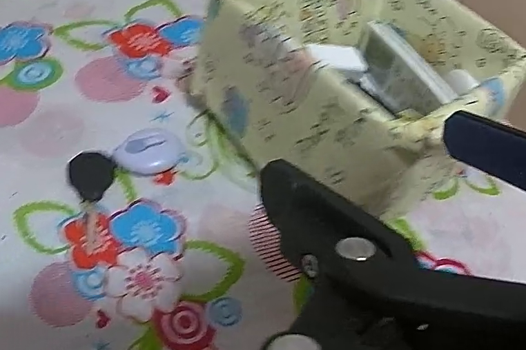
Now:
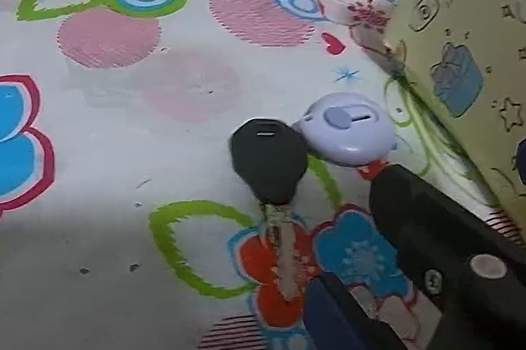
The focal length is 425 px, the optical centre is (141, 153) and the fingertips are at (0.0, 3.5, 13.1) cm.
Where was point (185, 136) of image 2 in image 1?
[42, 165]
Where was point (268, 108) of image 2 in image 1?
[98, 144]
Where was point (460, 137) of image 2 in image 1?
[248, 149]
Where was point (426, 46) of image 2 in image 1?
[215, 90]
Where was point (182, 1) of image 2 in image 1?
[58, 75]
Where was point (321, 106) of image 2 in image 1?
[128, 139]
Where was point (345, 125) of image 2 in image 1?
[139, 150]
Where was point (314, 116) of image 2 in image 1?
[121, 146]
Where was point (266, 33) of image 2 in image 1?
[111, 92]
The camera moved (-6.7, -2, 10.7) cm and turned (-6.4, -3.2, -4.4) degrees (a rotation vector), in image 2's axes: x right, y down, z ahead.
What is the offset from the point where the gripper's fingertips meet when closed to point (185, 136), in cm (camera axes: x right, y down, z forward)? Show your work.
Same point in image 1: (42, 165)
Lens distortion: small
Without the rotation = (42, 165) rotated by (6.4, 3.2, 4.4) degrees = (68, 111)
Shift in x = 68 - 185 = -117 px
Pixels from centre = 68 - 141 = -73 px
Depth = (focal length * move right - pixels from centre * move ahead) / shift = (425 * (-6.7) - (-73) * 10.7) / (-117) = (-2847.5 - (-781.1)) / (-117) = -2066.4 / (-117) = 17.7 cm
Right of the camera = (x - centre x) * depth / focal length = (185 - 141) * 17.7 / 425 = 1.8 cm
Down from the camera = (y - centre y) * depth / focal length = (136 - 153) * 17.7 / 425 = -0.7 cm
From the fingertips = (right, down, depth) - fingertips = (1.8, -0.7, 17.7) - (0.0, 3.5, 13.1) = (1.8, -4.2, 4.6) cm
Between the fingers? no
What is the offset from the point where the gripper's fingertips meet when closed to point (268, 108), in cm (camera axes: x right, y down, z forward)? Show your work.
Same point in image 1: (98, 144)
Lens distortion: small
Without the rotation = (98, 144) rotated by (6.4, 3.2, 4.4) degrees = (124, 94)
Shift in x = 124 - 268 = -144 px
Pixels from centre = 124 - 141 = -17 px
Depth = (focal length * move right - pixels from centre * move ahead) / shift = (425 * (-6.7) - (-17) * 10.7) / (-144) = (-2847.5 - (-181.9)) / (-144) = -2665.6 / (-144) = 18.5 cm
Right of the camera ~ 5.7 cm
Down from the camera ~ -2.0 cm
From the fingertips = (right, down, depth) - fingertips = (5.7, -2.0, 18.5) - (0.0, 3.5, 13.1) = (5.7, -5.5, 5.4) cm
Between the fingers? no
